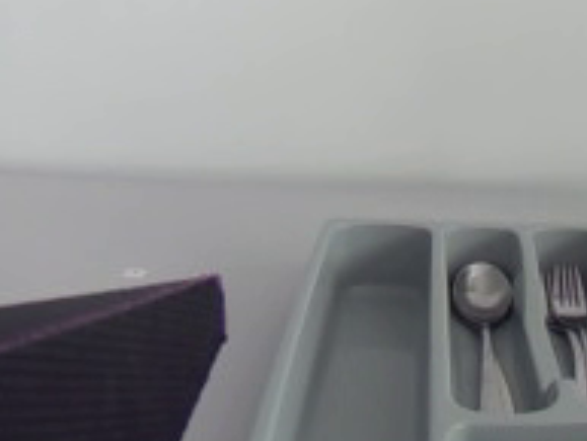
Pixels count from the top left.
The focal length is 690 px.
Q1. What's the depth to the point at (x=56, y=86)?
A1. 860 mm

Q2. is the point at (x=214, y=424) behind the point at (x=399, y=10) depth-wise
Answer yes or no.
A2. No

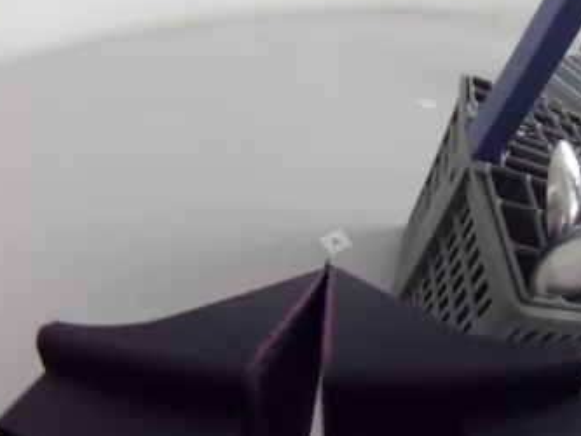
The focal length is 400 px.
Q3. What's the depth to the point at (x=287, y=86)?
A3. 384 mm

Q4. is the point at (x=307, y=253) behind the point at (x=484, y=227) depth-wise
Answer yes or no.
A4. Yes

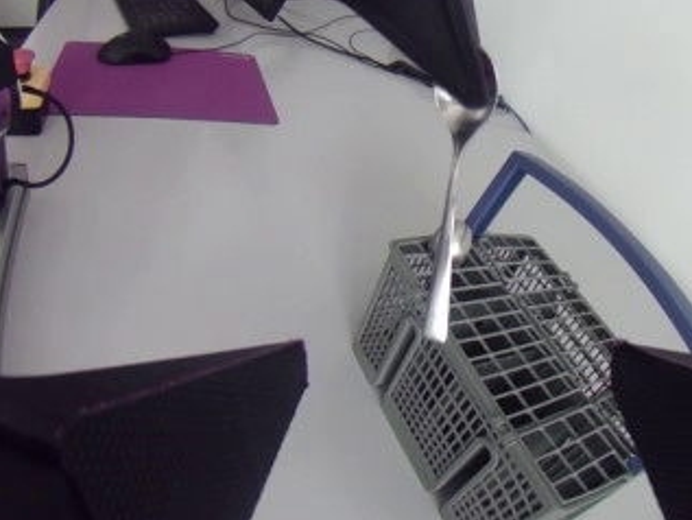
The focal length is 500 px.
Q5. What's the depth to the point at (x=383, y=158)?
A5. 692 mm

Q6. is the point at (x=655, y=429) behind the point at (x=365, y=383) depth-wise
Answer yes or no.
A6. No

